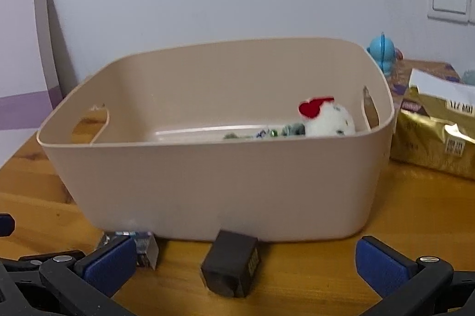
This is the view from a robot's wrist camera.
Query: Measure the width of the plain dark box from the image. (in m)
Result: Looks like 0.041 metres.
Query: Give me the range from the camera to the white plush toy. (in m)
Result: Roughly 0.311 metres.
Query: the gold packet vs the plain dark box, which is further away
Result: The gold packet is the farther one.
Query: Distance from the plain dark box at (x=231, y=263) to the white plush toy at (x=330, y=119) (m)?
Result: approx 0.157 metres
